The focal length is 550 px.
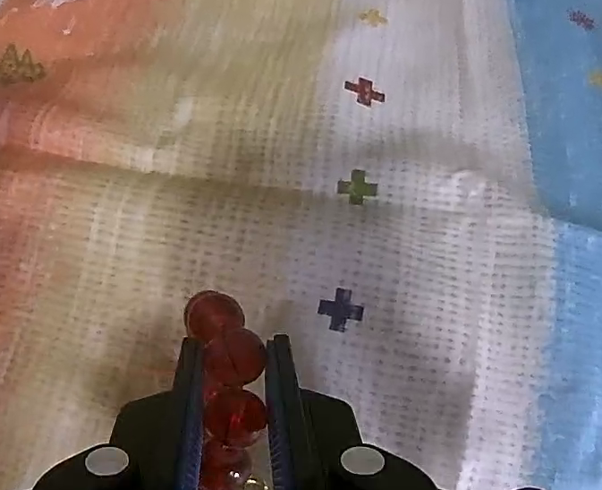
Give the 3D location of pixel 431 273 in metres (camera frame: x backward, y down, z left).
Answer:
(-0.207, 0.011, -0.050)

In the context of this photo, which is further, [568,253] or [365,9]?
[365,9]

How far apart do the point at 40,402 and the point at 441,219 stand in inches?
6.66

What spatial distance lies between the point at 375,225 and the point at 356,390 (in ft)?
0.22

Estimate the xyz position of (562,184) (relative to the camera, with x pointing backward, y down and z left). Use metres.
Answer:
(-0.234, -0.026, -0.121)

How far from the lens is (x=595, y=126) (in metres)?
0.26

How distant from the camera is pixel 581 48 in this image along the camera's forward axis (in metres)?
0.29

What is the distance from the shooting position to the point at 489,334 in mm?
197

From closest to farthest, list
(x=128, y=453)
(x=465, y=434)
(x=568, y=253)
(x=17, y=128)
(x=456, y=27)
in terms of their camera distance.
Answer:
(x=128, y=453), (x=465, y=434), (x=568, y=253), (x=17, y=128), (x=456, y=27)

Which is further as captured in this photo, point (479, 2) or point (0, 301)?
point (479, 2)

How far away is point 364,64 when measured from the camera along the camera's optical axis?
26.0 cm

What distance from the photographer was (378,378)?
18.8cm

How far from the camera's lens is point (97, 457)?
0.07 meters

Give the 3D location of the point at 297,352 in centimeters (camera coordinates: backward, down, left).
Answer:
(-19.1, 3.8, 0.1)

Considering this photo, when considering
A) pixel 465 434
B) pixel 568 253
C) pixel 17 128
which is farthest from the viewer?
pixel 17 128

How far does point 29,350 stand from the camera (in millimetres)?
186

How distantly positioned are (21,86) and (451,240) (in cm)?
21.9

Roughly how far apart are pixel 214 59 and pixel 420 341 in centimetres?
16.6

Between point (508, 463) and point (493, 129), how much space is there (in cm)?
15.0

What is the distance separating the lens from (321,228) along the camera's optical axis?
0.21 meters

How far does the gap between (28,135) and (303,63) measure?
13.7cm

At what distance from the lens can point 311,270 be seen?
20.6cm

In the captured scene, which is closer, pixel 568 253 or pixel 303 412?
pixel 303 412
